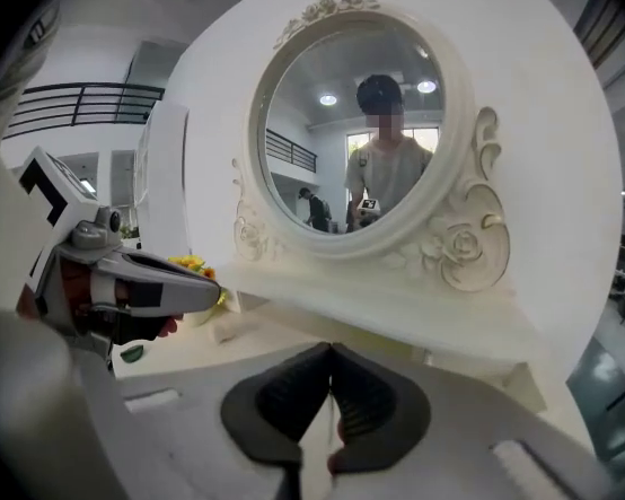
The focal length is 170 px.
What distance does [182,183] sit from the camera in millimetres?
1029

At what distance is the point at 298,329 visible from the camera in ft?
1.106

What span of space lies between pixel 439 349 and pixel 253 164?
21.37 inches

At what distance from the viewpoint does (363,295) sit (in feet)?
0.924

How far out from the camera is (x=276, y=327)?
343 mm

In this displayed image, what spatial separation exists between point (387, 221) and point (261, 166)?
0.374m

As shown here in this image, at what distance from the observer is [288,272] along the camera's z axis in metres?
0.433

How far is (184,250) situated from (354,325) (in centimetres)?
131.5

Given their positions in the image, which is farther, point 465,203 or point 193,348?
point 193,348

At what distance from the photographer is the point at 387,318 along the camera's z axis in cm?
20.4

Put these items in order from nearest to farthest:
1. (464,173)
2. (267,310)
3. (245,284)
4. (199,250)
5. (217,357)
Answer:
(464,173), (217,357), (245,284), (267,310), (199,250)

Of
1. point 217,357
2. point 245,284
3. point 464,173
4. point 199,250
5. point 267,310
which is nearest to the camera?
point 464,173

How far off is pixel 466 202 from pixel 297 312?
0.409 m

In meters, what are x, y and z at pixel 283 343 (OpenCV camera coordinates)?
(-0.057, 0.175, 0.293)

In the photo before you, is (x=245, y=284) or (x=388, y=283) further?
(x=245, y=284)

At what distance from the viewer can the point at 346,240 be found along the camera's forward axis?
312 millimetres

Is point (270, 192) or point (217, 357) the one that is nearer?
point (217, 357)

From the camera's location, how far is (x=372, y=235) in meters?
0.280

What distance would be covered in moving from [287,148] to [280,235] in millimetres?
226

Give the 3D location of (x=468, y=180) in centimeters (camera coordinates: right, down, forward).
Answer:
(22.8, -11.0, 18.4)

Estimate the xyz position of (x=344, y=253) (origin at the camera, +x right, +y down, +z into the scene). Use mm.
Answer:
(61, 6, 320)

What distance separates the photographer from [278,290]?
1.052 feet

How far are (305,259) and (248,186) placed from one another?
9.90 inches
